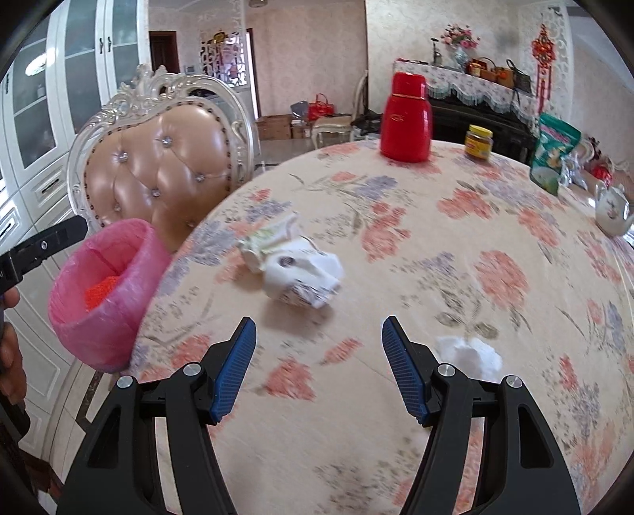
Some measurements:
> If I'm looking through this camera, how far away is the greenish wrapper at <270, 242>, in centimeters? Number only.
28.1
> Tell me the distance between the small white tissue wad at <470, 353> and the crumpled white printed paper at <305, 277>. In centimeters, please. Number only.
15.1
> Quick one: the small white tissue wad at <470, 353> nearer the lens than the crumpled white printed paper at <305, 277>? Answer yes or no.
Yes.
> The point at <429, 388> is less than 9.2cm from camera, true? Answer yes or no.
Yes.
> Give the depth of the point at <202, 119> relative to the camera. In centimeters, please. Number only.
46.5
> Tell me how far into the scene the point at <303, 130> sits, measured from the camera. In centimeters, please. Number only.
347.3
